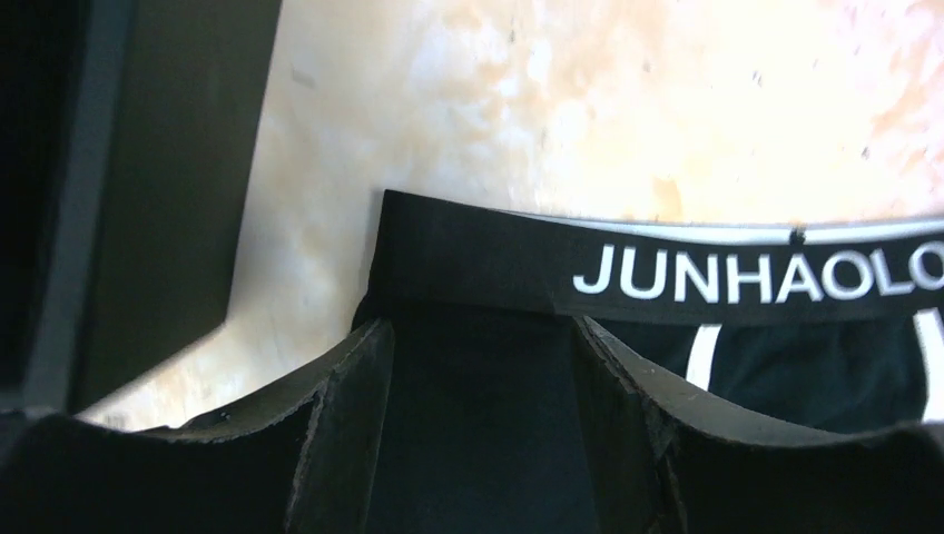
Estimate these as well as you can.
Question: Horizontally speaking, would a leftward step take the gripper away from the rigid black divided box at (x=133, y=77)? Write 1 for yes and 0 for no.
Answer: 0

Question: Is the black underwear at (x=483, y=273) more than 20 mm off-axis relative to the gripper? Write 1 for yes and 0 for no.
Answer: 0

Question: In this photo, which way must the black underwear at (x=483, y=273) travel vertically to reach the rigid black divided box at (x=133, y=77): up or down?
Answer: Up.

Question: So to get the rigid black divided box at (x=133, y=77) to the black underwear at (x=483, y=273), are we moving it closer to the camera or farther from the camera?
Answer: Farther.

